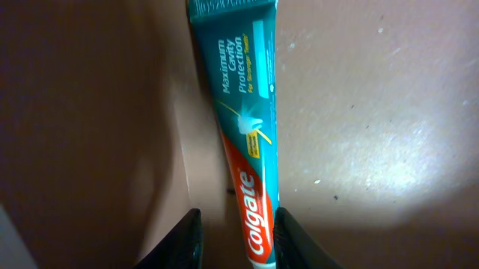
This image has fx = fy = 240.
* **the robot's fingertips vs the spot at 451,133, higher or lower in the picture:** lower
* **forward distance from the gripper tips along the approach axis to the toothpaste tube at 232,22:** 0.030 m
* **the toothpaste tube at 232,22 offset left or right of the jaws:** 0.002 m left
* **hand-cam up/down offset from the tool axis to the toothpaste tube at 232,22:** 0.070 m up
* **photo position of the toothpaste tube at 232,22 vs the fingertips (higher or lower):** higher
